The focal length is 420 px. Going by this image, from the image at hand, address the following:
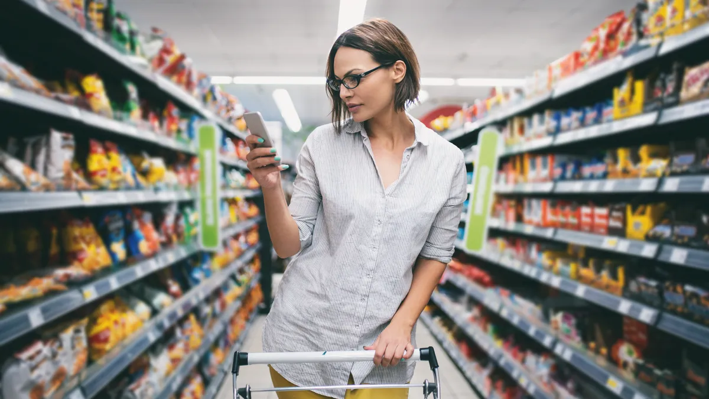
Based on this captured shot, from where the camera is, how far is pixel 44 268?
149cm

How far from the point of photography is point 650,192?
209cm

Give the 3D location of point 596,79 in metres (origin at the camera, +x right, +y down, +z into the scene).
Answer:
(1.19, -0.59, 2.08)

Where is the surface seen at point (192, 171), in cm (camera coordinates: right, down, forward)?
(-111, -19, 290)

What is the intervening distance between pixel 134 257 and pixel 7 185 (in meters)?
0.87

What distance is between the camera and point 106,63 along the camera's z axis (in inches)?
73.2

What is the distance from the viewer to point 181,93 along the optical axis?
245cm

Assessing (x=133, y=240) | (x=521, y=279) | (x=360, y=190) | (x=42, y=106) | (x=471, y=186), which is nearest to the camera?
(x=360, y=190)

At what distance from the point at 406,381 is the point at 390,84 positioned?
779 mm

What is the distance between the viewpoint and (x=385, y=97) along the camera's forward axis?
3.21ft

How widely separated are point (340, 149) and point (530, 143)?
2.02m

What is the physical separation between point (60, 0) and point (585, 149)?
2.80 m

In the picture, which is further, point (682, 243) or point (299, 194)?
point (682, 243)

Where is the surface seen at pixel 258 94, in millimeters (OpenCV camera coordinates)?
(-2140, -2344, 9414)

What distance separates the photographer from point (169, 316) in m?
2.17

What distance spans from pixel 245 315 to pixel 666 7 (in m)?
3.99

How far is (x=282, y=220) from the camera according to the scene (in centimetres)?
98

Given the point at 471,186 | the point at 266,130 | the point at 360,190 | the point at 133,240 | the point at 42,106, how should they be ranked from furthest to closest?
1. the point at 133,240
2. the point at 471,186
3. the point at 42,106
4. the point at 360,190
5. the point at 266,130

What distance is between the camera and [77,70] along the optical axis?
73.5 inches

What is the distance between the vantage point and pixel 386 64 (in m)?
0.95

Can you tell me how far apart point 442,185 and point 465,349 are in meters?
2.95

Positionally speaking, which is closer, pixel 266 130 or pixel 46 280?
pixel 266 130

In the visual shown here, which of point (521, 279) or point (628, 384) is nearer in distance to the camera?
point (628, 384)
